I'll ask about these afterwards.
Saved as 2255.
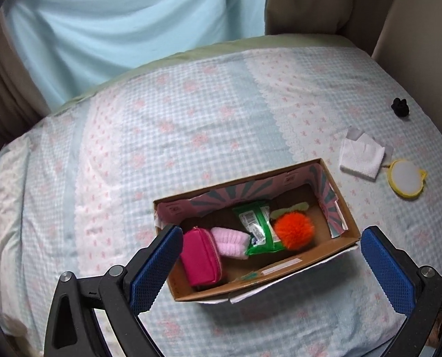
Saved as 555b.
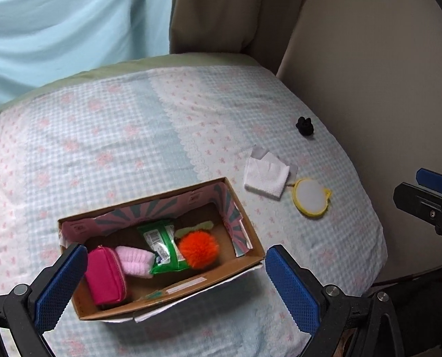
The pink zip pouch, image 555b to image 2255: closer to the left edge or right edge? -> right edge
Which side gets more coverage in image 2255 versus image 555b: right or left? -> left
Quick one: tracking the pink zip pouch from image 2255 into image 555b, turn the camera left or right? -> left
